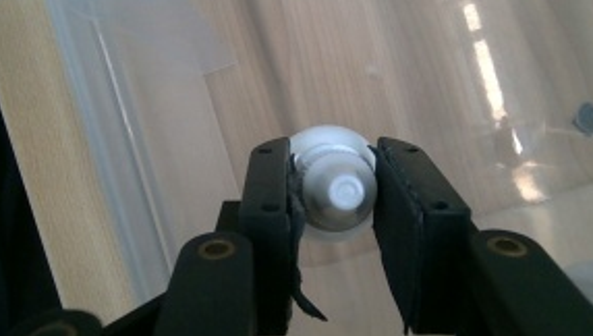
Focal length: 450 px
(1) Where in the image do you see a small white bottle, and how far from the camera (in centimetres)? Don't guess: give "absent" if it isn't shown.
Solution: (332, 179), 9.6 centimeters
